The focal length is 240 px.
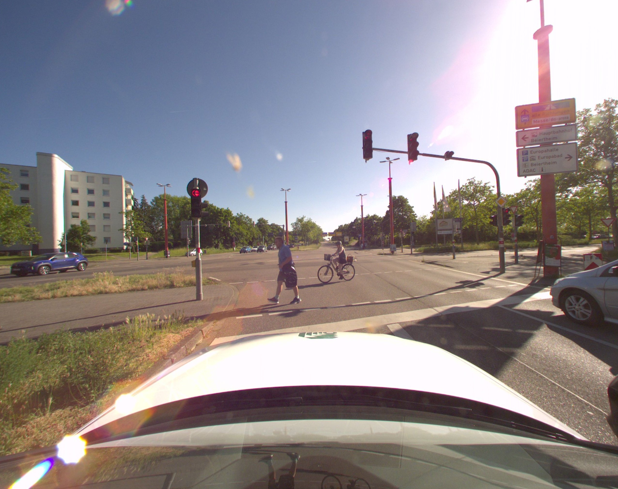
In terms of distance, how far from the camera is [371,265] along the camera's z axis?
1603 centimetres

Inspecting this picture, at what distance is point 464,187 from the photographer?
36.3 meters

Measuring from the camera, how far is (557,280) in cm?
469

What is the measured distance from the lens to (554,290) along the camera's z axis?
4.67 metres

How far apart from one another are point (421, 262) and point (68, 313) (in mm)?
18136

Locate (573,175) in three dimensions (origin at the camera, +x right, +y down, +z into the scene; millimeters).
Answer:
(25803, -6582, 22185)

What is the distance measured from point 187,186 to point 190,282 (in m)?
4.51

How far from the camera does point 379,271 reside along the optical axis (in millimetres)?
12600

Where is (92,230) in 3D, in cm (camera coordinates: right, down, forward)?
(-4962, -318, 5548)

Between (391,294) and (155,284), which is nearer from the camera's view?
(391,294)

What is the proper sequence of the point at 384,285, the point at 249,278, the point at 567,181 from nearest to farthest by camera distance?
the point at 384,285, the point at 249,278, the point at 567,181

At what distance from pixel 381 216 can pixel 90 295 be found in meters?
71.0

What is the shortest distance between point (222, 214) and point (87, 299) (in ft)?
197

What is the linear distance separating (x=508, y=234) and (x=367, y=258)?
76.4m

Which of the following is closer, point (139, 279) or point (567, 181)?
point (139, 279)

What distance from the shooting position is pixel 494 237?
6987 cm

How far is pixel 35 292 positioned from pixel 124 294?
140 inches

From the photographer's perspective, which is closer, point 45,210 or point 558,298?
point 558,298

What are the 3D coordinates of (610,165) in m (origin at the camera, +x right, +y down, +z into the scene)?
(30.85, -7.94, 23.22)

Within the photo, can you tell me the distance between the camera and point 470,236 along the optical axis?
226 feet

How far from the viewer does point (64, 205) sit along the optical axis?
52783 millimetres

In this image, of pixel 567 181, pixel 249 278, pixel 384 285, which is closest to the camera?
pixel 384 285

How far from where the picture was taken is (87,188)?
55.1 m
